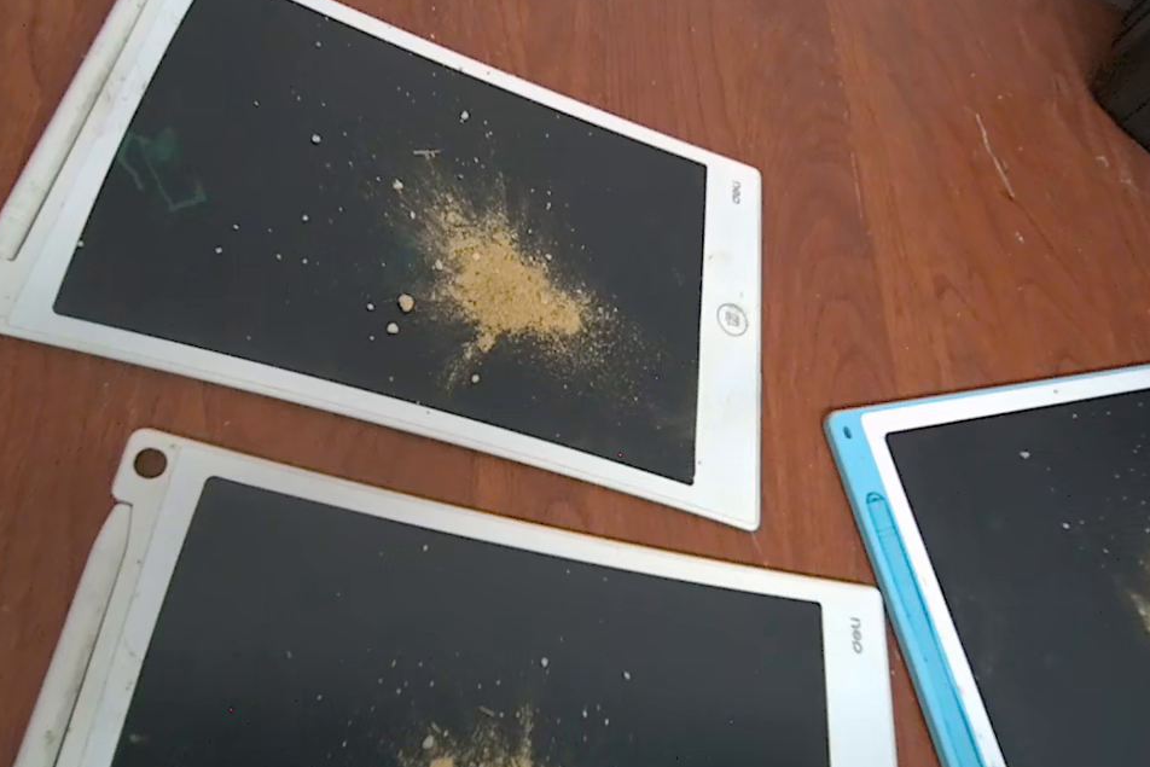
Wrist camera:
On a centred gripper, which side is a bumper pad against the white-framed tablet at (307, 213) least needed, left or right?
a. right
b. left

a

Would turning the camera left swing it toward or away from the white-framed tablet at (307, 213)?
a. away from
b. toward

b

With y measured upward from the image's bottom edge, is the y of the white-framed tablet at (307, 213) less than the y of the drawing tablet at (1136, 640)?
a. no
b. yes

a

